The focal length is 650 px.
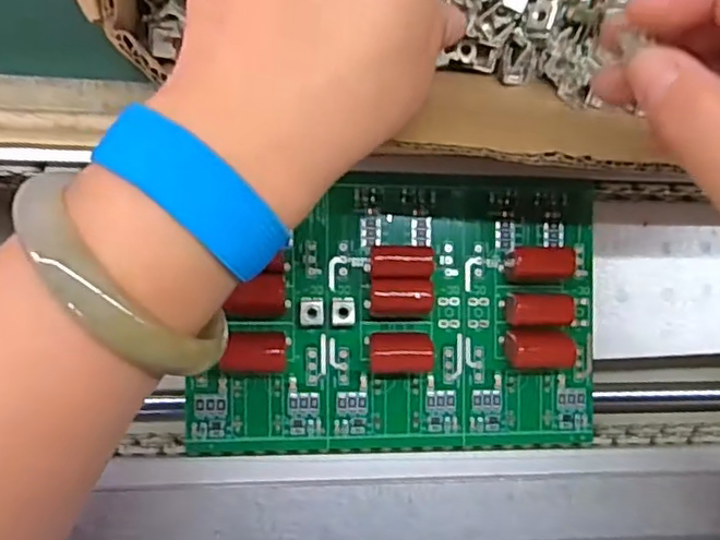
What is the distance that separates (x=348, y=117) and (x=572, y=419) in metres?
0.185

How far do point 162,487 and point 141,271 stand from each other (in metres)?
0.140

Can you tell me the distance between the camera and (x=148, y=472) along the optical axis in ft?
0.912

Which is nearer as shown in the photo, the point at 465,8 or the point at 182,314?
the point at 182,314

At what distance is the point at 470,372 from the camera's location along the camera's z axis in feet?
0.965

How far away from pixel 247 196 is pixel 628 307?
256 millimetres

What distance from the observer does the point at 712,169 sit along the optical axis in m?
0.175

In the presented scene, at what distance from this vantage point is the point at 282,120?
0.178m

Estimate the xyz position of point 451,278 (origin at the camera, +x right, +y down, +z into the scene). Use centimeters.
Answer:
(4.2, 0.5, 29.7)

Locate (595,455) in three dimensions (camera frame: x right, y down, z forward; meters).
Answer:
(0.110, 0.087, 0.291)

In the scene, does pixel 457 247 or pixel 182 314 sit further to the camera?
pixel 457 247

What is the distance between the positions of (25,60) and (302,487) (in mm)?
296

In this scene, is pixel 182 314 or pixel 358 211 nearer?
pixel 182 314

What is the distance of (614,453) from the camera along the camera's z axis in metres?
0.293

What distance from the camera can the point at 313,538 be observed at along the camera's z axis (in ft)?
0.899

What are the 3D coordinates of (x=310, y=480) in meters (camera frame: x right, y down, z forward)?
(-0.021, 0.092, 0.277)

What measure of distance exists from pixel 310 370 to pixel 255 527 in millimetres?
71

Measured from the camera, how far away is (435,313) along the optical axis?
0.295 meters

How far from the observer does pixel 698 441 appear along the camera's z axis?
30.0 cm

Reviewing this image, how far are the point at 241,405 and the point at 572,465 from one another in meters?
0.152

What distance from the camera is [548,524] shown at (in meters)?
0.278
